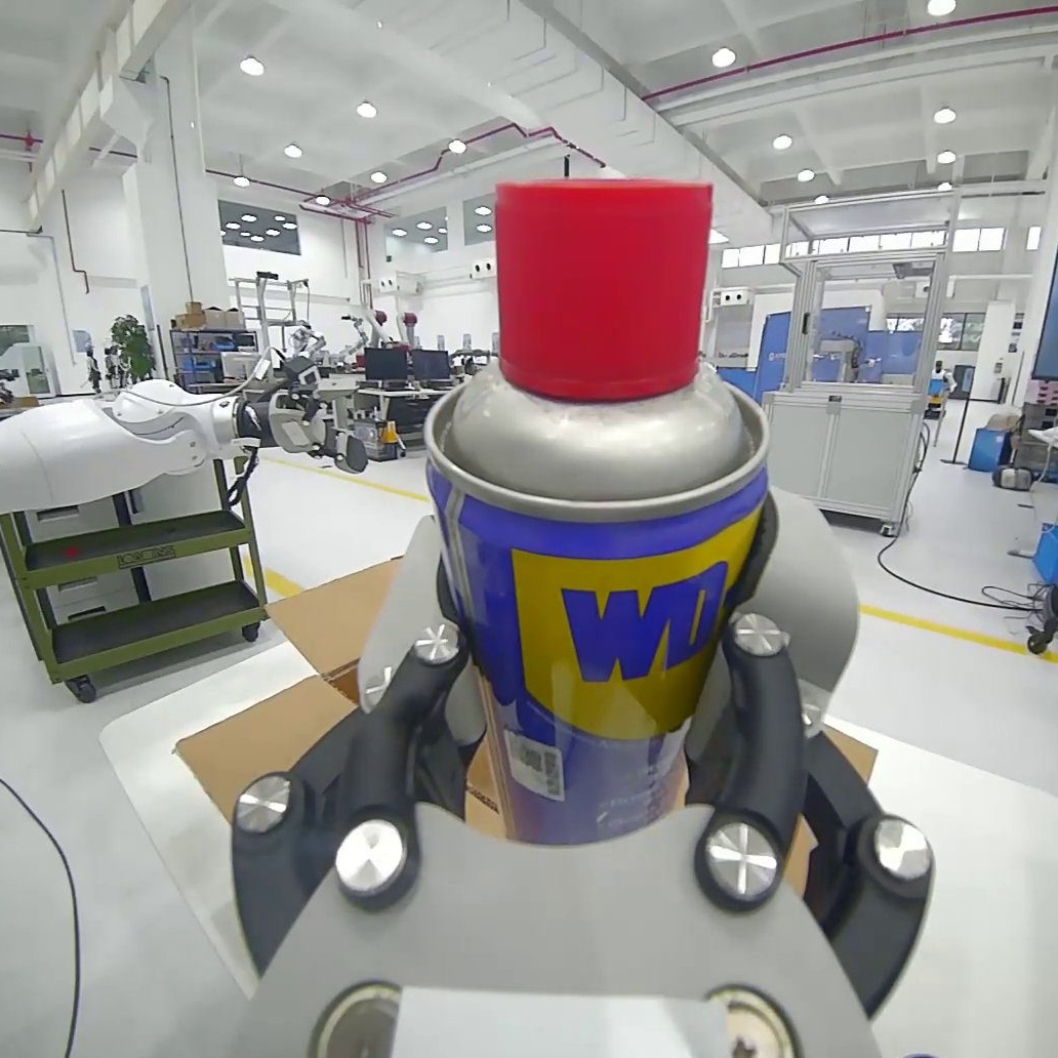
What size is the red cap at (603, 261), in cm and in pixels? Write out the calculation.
Physical size: about 2.8 cm
Endpoints: (603, 180), (603, 400)
Size in pixels = 400 - 180 = 220 px
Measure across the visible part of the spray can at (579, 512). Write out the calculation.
Physical size: about 5.5 cm
Endpoints: (437, 512), (759, 512)
Size in pixels = 759 - 437 = 322 px
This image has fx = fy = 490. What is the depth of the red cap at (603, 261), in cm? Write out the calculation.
Distance = focal length * physical size / size in pixels = 490 * 2.8 / 220 = 6.2 cm
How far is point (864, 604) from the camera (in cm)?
225.2
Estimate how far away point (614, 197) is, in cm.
6.2
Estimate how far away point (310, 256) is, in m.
5.788
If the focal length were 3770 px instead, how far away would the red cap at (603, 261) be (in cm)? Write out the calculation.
Distance = focal length * physical size / size in pixels = 3770 * 2.8 / 220 = 48.0 cm
